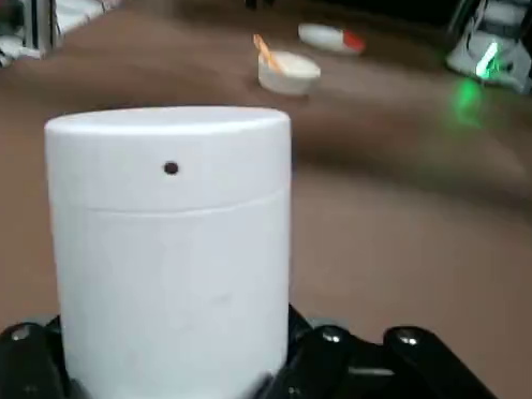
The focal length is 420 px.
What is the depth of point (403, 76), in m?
1.004
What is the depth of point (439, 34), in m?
1.564
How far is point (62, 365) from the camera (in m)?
0.110
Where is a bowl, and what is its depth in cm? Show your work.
Location: (300, 73)
Edges: (259, 73), (320, 73)
Apparent size = 320 - 259 = 61 px
Real size ≈ 11.6 cm
Depth = focal length * real size / apparent size = 420 * 11.6 / 61 = 79.9 cm
